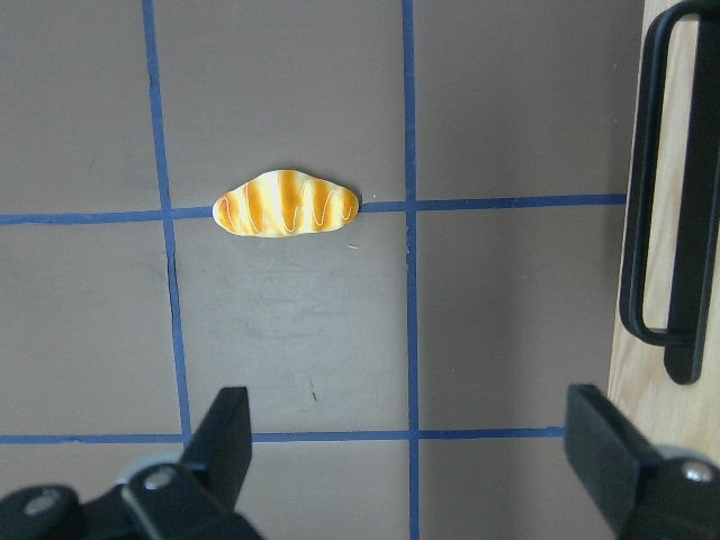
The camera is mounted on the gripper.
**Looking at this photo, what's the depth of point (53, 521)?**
From where the picture was taken, point (53, 521) is about 8.7cm away.

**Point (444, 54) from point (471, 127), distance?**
As the crow flies, point (444, 54) to point (471, 127) is 7.1cm.

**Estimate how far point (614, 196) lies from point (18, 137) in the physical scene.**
The vector from point (18, 137) to point (614, 196) has a length of 57.8cm.

